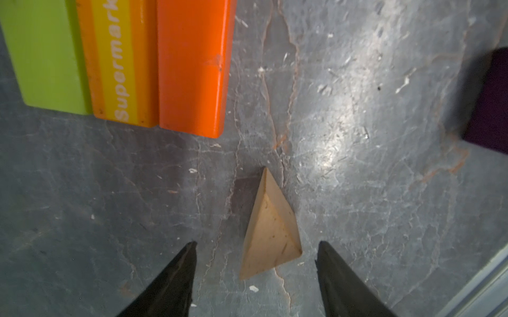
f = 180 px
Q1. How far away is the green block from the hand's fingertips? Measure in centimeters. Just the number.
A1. 12.3

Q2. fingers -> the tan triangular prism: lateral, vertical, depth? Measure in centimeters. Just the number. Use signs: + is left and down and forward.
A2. -0.8, -0.7, -0.1

